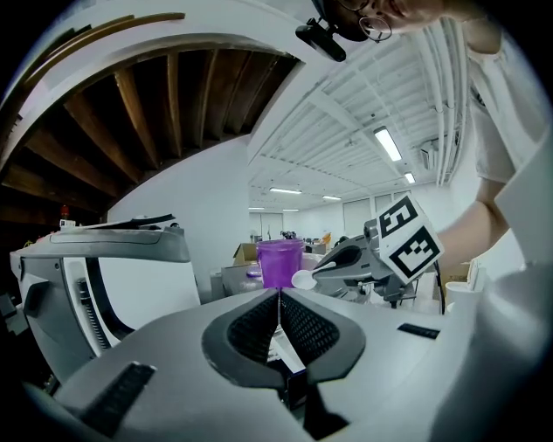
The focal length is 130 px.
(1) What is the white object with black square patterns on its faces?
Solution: A marker cube
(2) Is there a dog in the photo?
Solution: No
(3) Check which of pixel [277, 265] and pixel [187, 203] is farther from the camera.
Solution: Pixel [187, 203] is further.
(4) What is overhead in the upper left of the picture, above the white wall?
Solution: It is the underside of a structure with brown wooden beams.
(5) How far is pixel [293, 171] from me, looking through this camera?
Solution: I'd say 3.29 meters.
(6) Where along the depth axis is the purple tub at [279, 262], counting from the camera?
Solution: 0.37 meters.
